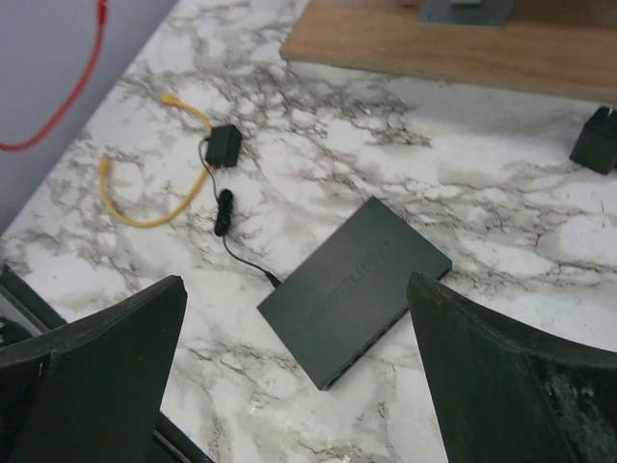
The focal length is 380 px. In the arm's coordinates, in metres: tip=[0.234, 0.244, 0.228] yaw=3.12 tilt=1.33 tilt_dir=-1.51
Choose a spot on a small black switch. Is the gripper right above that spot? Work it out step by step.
Small black switch: at (224, 142)
Going straight down, the gripper lands at: (386, 356)
Error right in the picture ≈ -0.169 m
Error up in the picture ≈ 0.258 m
Picture right, in the arm's axes = (cos(yaw), sin(yaw)) = (cos(3.12), sin(3.12)) = (-1.000, 0.022)
Picture up, in the arm's axes = (-sin(yaw), cos(yaw)) = (-0.022, -1.000)
Move = error right × picture right + error up × picture up = -0.169 × (-1.000, 0.022) + 0.258 × (-0.022, -1.000) = (0.163, -0.262) m
Target = tip + move = (0.234, 0.244) + (0.163, -0.262) = (0.397, -0.018) m
Length of the move = √(0.163² + (-0.262)²) = 0.309 m
Lined up (within 0.02 m)? 0.309 ≥ 0.02, so no
